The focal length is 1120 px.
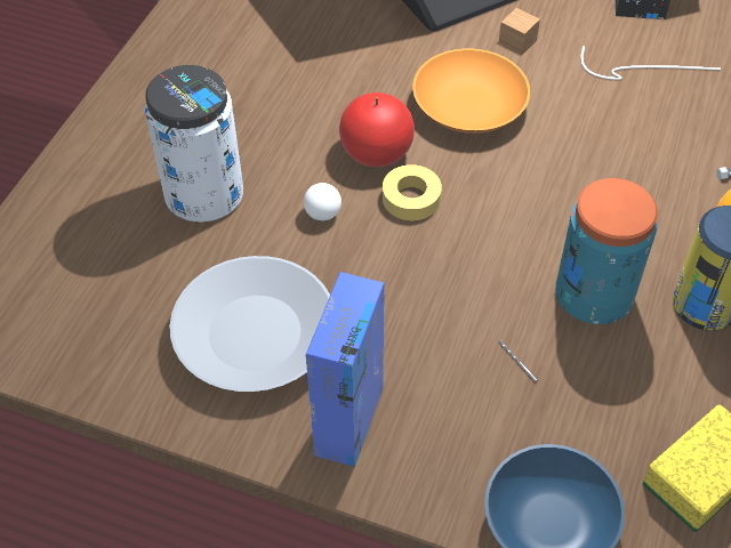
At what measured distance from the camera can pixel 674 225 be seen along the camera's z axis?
1186 mm

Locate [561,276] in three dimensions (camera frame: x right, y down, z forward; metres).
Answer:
(0.193, 0.003, 1.096)

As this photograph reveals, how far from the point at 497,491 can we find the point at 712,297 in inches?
11.19

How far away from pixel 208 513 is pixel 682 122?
112.3 cm

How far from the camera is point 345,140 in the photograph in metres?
1.20

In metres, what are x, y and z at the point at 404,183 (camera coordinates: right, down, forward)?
(0.043, -0.099, 1.213)

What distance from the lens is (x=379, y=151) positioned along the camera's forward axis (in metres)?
1.19

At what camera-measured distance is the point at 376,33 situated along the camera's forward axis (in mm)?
1373

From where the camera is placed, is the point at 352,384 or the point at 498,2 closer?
the point at 352,384

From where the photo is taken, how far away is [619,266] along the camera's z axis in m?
1.03

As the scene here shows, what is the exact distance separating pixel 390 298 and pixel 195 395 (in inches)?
8.52

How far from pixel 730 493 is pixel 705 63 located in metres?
0.59

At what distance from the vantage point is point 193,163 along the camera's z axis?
111.3 cm

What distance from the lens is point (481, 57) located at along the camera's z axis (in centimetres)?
131.3

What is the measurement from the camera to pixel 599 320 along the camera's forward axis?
3.598ft

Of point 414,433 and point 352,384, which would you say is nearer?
point 352,384
